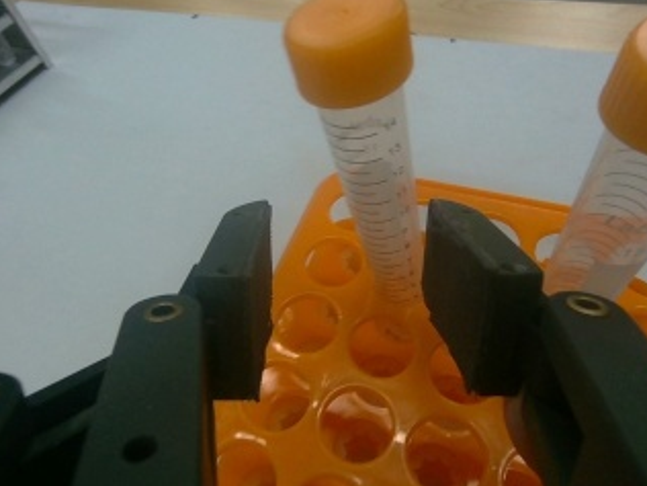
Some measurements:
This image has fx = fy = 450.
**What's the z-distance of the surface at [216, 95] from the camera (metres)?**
0.284 m

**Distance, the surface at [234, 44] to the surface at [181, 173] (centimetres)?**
12.9 cm

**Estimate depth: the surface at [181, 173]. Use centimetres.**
24.5 cm

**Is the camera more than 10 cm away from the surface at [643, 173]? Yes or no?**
no

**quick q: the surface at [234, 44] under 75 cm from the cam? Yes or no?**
yes

